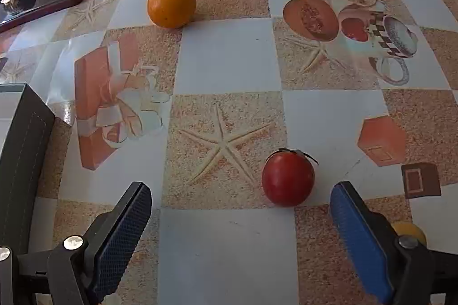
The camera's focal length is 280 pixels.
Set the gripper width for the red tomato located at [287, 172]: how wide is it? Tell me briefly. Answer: Around 22 millimeters across.
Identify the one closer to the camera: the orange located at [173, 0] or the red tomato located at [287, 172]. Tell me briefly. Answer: Closer: the red tomato
